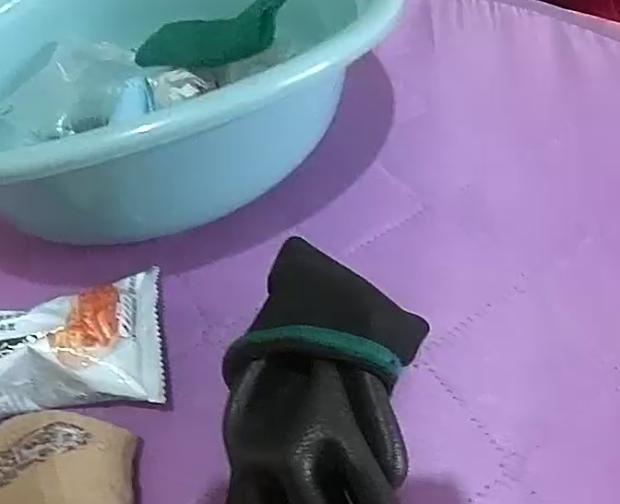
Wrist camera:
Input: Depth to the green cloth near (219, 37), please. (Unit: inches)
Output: 11.1in
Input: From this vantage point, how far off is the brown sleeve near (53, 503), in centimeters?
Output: 14.8cm
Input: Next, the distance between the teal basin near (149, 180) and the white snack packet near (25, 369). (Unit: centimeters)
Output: 8.8cm
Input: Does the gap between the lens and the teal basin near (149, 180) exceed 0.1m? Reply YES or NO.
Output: YES
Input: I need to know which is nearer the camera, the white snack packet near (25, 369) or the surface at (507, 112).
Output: the white snack packet near (25, 369)
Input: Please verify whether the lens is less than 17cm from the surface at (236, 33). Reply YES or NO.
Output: NO
